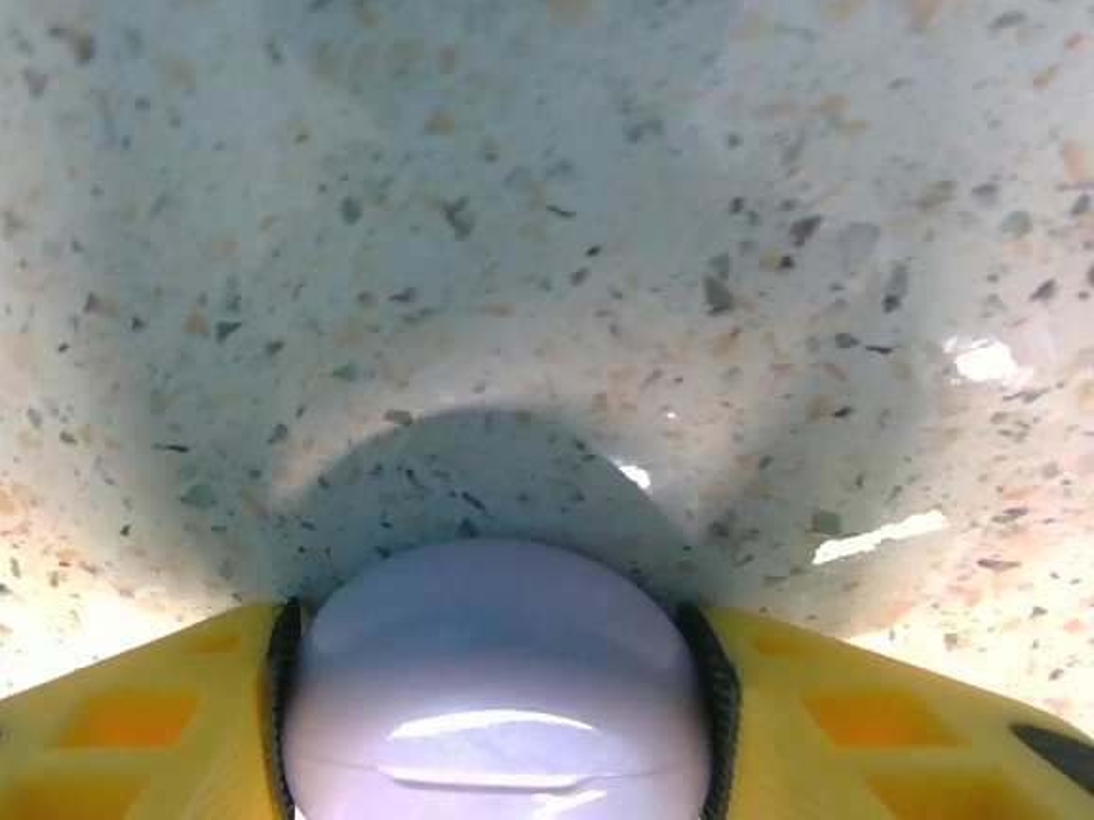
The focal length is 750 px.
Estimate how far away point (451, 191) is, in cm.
6.7
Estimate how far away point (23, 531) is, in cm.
9.3
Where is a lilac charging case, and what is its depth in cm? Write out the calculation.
Pixel: (482, 678)
Endpoints: (295, 679), (695, 679)
Span in pixels = 695 - 295 = 400 px
True span: about 4.2 cm
Depth = focal length * true span / span in pixels = 750 * 4.2 / 400 = 7.9 cm
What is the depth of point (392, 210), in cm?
6.9
